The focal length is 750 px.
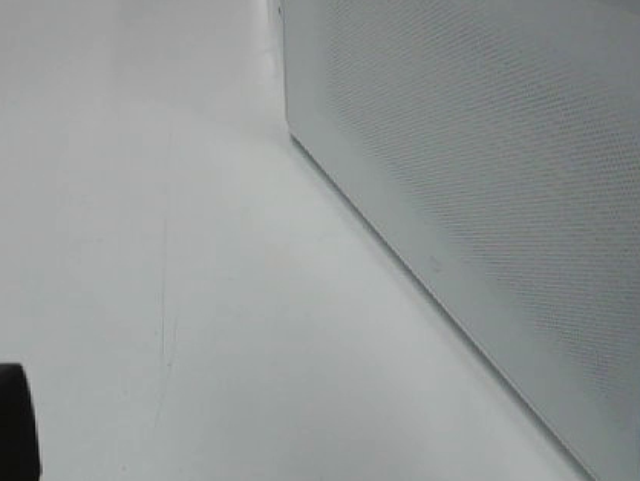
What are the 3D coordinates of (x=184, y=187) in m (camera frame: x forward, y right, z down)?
(0.494, -0.088, -0.035)

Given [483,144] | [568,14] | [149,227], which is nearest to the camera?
[568,14]

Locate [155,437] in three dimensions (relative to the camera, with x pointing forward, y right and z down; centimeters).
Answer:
(38.5, -8.2, 9.7)

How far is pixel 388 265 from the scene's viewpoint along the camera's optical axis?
0.45m

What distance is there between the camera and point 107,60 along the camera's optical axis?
58.2cm

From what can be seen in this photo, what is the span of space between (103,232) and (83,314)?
0.06m

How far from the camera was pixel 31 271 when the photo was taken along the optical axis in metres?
0.45

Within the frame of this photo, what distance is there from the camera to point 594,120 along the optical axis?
255 millimetres

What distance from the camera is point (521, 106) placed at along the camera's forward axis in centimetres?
28.6

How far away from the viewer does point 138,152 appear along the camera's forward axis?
517 mm

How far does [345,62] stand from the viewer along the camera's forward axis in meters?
0.40

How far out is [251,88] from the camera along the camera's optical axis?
1.837ft

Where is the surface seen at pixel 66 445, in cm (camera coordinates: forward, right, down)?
(38.3, -12.4, 10.0)

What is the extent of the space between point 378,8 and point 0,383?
0.917 feet

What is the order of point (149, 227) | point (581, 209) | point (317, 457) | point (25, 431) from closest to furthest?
point (25, 431), point (581, 209), point (317, 457), point (149, 227)

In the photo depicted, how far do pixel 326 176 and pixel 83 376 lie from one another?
195 mm

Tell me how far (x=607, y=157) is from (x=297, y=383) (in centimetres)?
20.9

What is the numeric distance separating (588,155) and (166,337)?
252 mm

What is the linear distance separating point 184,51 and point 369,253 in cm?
24.7

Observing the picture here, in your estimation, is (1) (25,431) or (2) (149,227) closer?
(1) (25,431)

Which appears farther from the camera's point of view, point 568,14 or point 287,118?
point 287,118

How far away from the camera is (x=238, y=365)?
409 millimetres

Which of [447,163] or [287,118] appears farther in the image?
[287,118]
